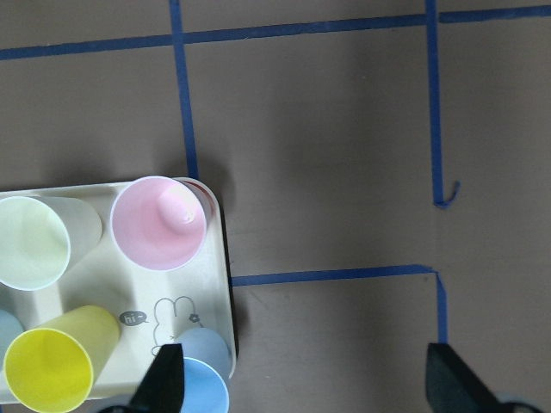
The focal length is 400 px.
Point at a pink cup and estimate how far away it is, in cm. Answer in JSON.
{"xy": [157, 215], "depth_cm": 38.0}
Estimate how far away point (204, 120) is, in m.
0.371
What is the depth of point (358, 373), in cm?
40.8
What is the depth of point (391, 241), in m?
0.388
